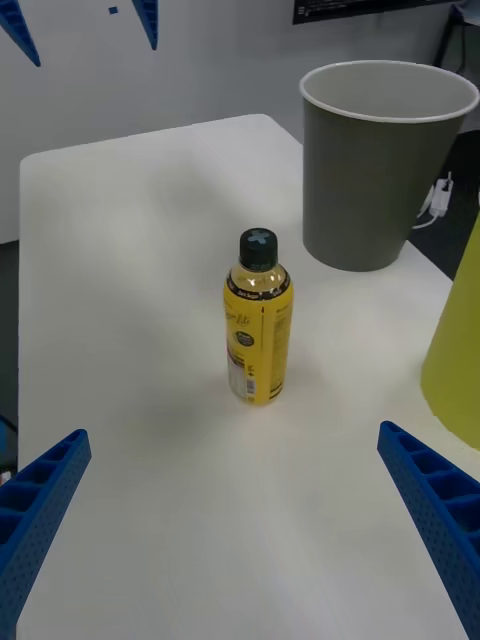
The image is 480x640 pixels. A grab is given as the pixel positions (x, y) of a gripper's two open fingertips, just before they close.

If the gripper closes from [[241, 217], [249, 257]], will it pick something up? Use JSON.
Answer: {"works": false, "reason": "finger_hits_object"}

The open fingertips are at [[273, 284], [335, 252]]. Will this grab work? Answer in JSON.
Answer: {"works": false, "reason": "slips"}

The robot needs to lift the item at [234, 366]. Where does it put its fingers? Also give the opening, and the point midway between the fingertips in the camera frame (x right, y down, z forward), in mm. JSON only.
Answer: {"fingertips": [[227, 266], [289, 268]], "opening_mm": 51, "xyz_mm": [19, -47, 330]}

